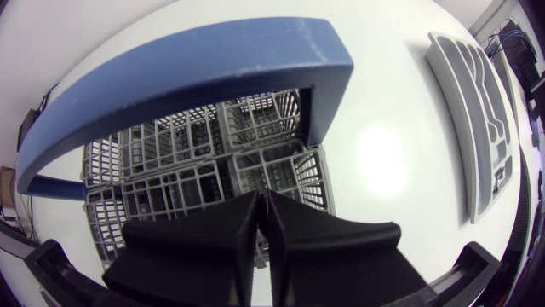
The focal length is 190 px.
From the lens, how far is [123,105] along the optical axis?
0.029 meters

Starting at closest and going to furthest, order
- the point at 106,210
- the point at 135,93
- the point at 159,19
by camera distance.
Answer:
the point at 135,93 < the point at 106,210 < the point at 159,19

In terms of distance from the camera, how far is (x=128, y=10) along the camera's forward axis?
304 mm

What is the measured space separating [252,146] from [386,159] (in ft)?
0.685

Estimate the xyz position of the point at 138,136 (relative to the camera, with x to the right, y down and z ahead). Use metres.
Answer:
(-0.108, -0.007, 0.140)

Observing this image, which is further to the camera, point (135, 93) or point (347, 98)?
point (347, 98)

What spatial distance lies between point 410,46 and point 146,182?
0.457 meters

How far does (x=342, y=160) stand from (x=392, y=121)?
0.336ft

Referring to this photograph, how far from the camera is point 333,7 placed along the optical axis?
29.4 cm

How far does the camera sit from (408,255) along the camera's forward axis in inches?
7.60

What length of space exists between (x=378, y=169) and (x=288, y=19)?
0.815 ft

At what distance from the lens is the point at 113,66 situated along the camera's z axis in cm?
3.1

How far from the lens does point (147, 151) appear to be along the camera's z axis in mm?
132

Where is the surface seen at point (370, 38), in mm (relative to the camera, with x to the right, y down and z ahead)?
(191, -188, 272)

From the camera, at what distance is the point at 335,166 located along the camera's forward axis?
0.233 metres

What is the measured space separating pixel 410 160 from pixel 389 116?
73mm

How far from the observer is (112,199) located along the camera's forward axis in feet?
0.393

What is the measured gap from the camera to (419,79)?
0.819 ft

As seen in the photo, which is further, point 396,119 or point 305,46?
point 396,119

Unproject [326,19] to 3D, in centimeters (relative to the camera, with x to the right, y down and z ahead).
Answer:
(11.3, -22.6, 28.6)

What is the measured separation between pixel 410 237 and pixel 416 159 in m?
0.117

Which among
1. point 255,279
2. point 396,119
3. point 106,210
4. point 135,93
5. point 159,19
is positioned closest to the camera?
point 135,93
